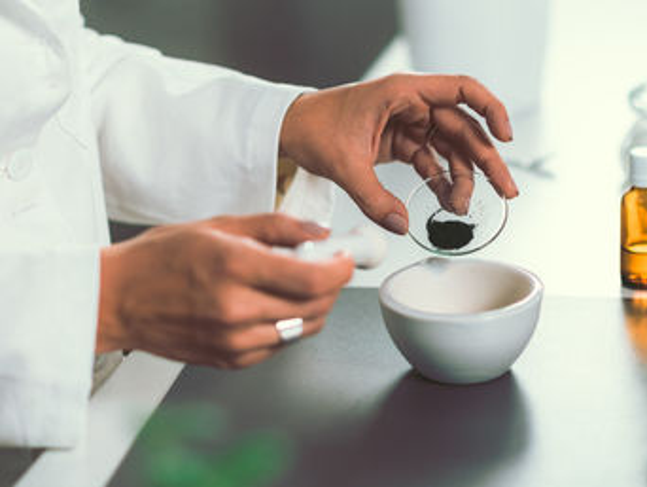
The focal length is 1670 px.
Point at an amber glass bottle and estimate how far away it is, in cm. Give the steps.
Pixel: (646, 224)
Edge pixels: (644, 288), (646, 148)
Apparent size = √((646 − 644)² + (288 − 148)²) = 140 px
Physical size ≈ 10.1 cm
Distance from the camera = focal length × physical size ÷ apparent size = 1670 × 10.1 ÷ 140 = 120.5 cm
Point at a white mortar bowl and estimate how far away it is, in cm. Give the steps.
Pixel: (460, 317)
Edge pixels: (383, 315), (538, 317)
Apparent size = √((538 − 383)² + (317 − 315)²) = 155 px
Physical size ≈ 9.6 cm
Distance from the camera = focal length × physical size ÷ apparent size = 1670 × 9.6 ÷ 155 = 103.4 cm
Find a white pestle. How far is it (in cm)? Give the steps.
Pixel: (350, 243)
Edge pixels: (277, 251), (386, 243)
Apparent size = √((386 − 277)² + (251 − 243)²) = 109 px
Physical size ≈ 6.2 cm
Distance from the camera = focal length × physical size ÷ apparent size = 1670 × 6.2 ÷ 109 = 95.0 cm
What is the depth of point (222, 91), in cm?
125.2
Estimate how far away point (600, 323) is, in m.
1.137
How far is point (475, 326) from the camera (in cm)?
100.8
